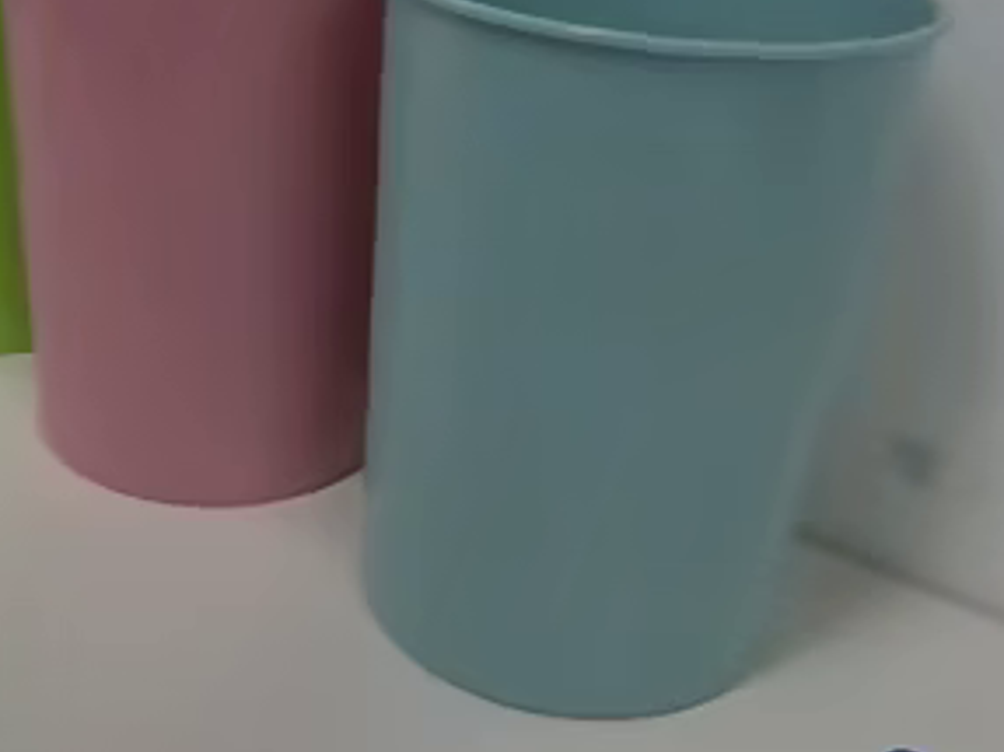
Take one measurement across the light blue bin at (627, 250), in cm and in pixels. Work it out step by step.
True size ≈ 14.1 cm
Edge pixels: (376, 312), (851, 325)
Apparent size = √((851 − 376)² + (325 − 312)²) = 475 px
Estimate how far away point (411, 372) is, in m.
0.424
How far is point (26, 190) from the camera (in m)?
0.517
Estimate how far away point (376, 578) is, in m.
0.484
